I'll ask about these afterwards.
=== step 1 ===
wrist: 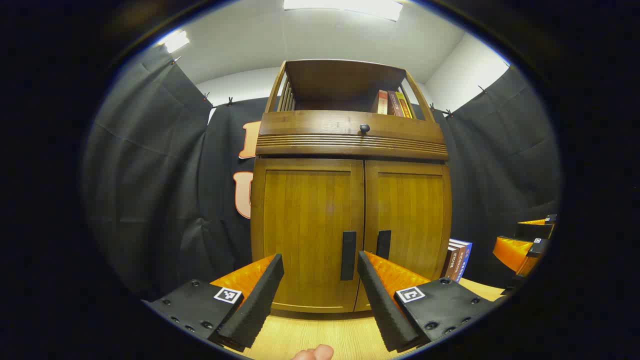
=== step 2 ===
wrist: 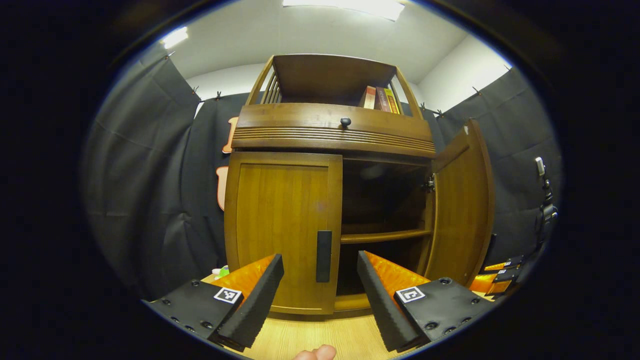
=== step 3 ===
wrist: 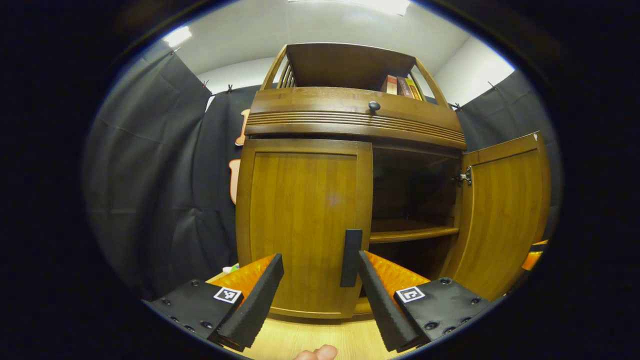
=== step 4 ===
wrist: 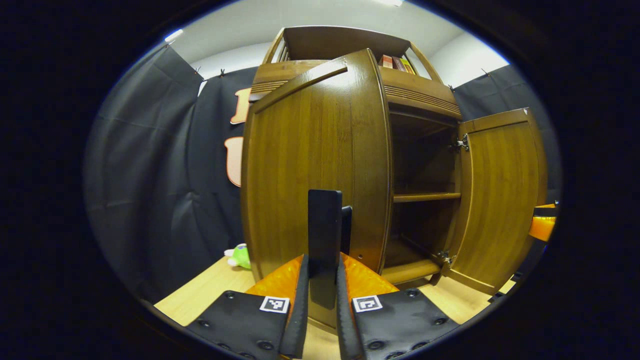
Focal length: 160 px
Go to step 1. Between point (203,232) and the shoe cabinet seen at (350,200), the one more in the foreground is the shoe cabinet seen at (350,200).
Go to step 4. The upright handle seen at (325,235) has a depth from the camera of 11.3 centimeters.
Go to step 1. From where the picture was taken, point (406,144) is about 38.6 centimeters away.
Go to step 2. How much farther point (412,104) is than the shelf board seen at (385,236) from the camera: 8.4 centimeters.
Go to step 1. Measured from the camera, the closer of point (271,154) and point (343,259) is point (343,259).
